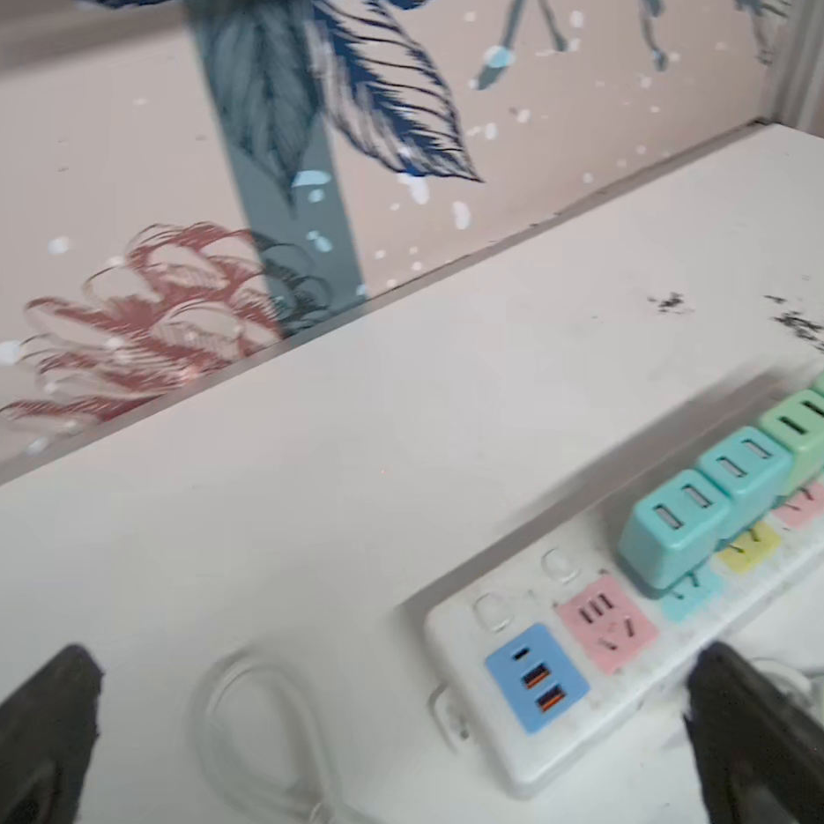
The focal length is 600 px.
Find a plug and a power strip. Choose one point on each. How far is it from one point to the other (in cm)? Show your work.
Plug: at (671, 530), depth ≈ 26.0 cm
Power strip: at (625, 640), depth ≈ 27.2 cm
Gap across the image ≈ 5.3 cm
Depth gap = 27.2 - 26.0 = 1.2 cm
Total distance = sqrt(gap across the image^2 + depth gap^2) = sqrt(5.3^2 + 1.2^2) = 5.4 cm
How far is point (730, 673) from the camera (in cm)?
8.4
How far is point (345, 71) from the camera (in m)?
0.46
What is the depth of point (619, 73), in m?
0.59
